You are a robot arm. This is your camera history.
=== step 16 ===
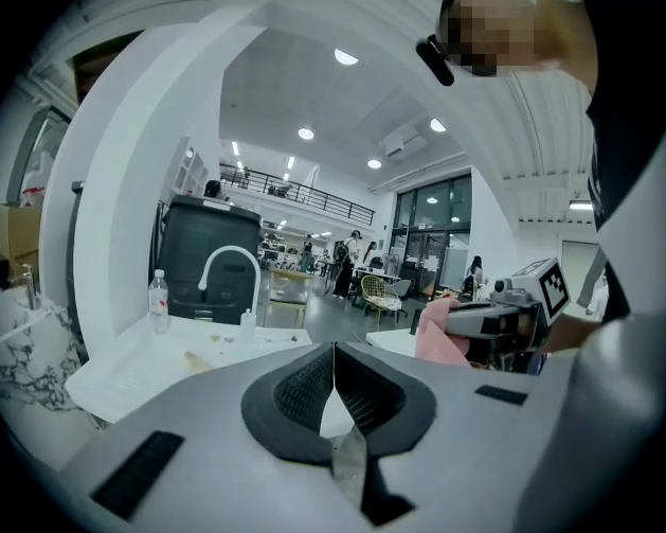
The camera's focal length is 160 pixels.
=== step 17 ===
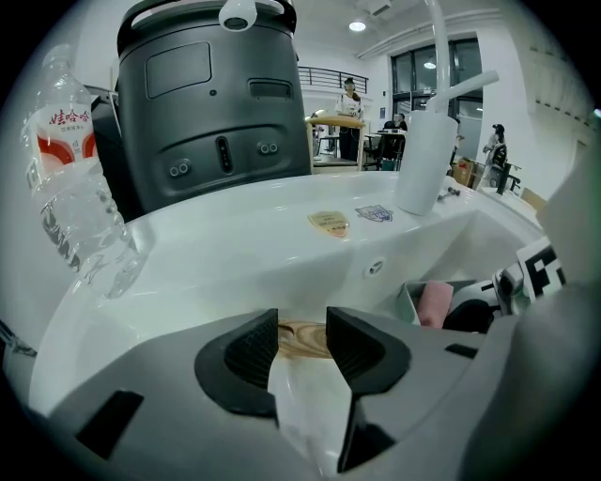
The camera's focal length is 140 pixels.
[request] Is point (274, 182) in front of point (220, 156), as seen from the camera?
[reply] yes
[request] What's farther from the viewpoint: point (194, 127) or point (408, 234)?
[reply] point (194, 127)
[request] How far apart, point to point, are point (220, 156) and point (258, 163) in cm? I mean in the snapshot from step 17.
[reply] 10
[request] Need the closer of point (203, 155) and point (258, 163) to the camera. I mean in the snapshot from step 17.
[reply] point (203, 155)
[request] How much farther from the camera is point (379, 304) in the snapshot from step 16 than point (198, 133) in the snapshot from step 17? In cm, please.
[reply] 153
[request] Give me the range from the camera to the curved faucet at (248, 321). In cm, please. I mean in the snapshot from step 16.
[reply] 53
